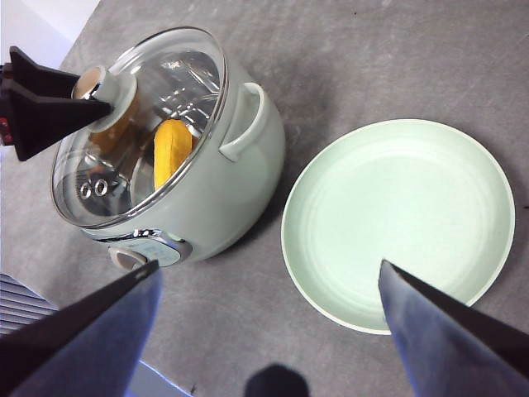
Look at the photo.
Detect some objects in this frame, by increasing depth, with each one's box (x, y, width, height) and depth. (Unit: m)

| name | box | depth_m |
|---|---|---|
| light green plate | [282, 120, 233, 214] | 0.338 |
| yellow banana | [154, 119, 39, 70] | 0.433 |

